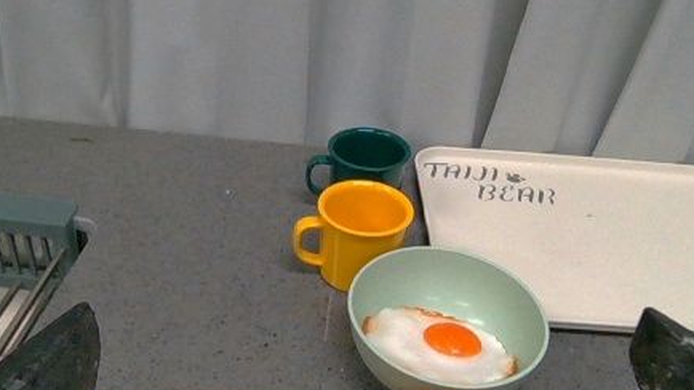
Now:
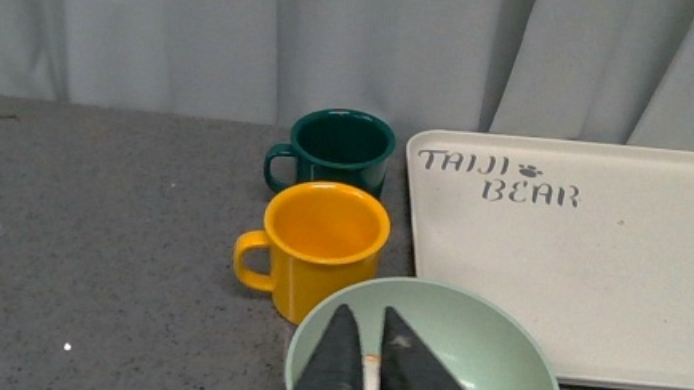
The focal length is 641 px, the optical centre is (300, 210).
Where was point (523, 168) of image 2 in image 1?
[510, 176]
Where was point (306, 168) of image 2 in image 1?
[340, 172]
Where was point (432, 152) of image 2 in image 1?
[435, 164]
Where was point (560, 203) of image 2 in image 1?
[540, 201]
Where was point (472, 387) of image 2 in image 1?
[481, 325]
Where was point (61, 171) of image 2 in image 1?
[134, 182]
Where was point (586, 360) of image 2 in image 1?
[564, 312]
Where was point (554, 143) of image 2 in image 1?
[534, 155]
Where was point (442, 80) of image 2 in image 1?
[442, 105]
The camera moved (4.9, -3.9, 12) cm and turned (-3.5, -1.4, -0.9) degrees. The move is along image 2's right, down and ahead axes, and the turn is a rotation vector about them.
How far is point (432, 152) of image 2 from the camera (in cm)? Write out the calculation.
Match in image 1: (435, 164)
Lens distortion: small
Without the rotation = (435, 164) rotated by (3.5, 1.4, 0.9) degrees = (453, 126)
Disparity in y = 126 - 152 = -26 px
Pixels from centre = 126 - 210 = -84 px
Depth = (focal length * move down - pixels from centre * move ahead) / disparity = (641 * (-3.9) - (-84) * 12) / (-26) = (-2499.9 - (-1008)) / (-26) = -1491.9 / (-26) = 57.4 cm
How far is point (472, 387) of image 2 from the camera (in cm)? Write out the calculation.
Match in image 1: (481, 325)
Lens distortion: small
Without the rotation = (481, 325) rotated by (3.5, 1.4, 0.9) degrees = (495, 289)
Disparity in y = 289 - 387 = -98 px
Pixels from centre = 289 - 210 = 79 px
Depth = (focal length * move down - pixels from centre * move ahead) / disparity = (641 * (-3.9) - 79 * 12) / (-98) = (-2499.9 - 948) / (-98) = -3447.9 / (-98) = 35.2 cm
